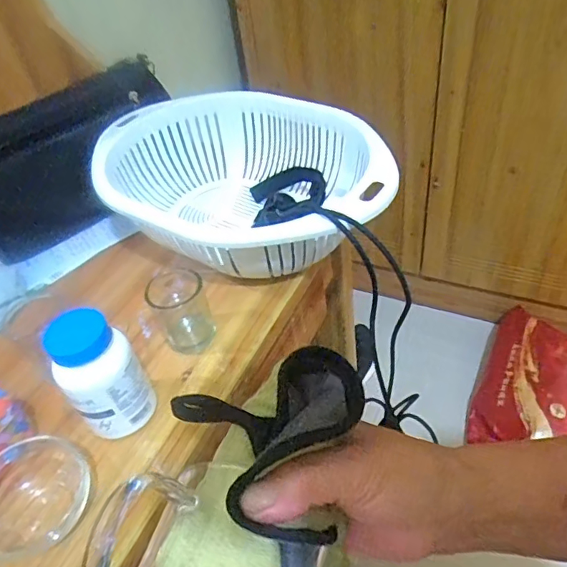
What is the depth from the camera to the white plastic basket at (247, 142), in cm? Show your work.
Edges: (93, 147), (388, 207)
True size across the line of sight ≈ 33.0 cm
Apparent size = √((388 - 93)² + (207 - 147)²) = 301 px
Focal length ≈ 520 px
Depth = focal length × true size / apparent size = 520 × 33.0 / 301 = 57.0 cm
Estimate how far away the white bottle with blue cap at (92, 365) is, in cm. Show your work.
Edges: (63, 311), (130, 435)
True size across the line of sight ≈ 11.2 cm
Apparent size = √((130 - 63)² + (435 - 311)²) = 141 px
Depth = focal length × true size / apparent size = 520 × 11.2 / 141 = 41.3 cm
